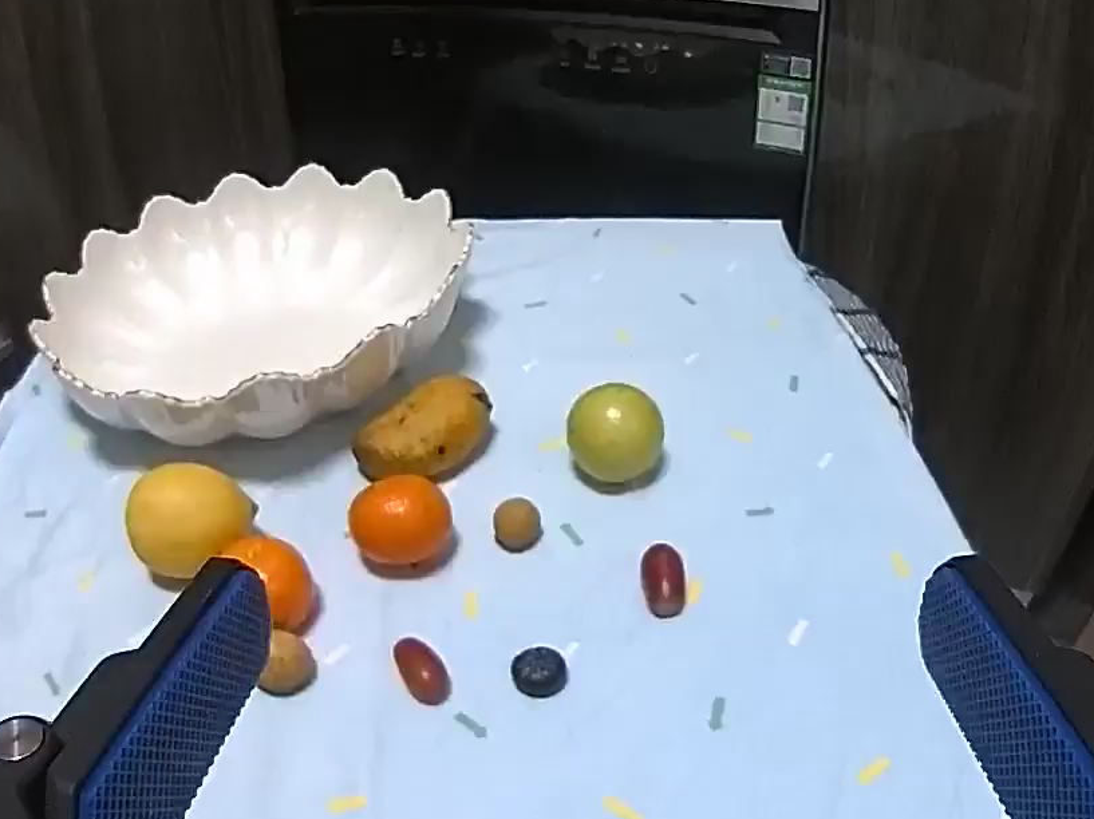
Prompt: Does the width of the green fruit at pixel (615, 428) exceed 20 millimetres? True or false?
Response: True

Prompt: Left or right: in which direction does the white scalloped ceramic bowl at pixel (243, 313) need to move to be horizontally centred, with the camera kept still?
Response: Right

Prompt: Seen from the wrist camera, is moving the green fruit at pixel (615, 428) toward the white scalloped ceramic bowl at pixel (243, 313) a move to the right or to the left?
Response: Left

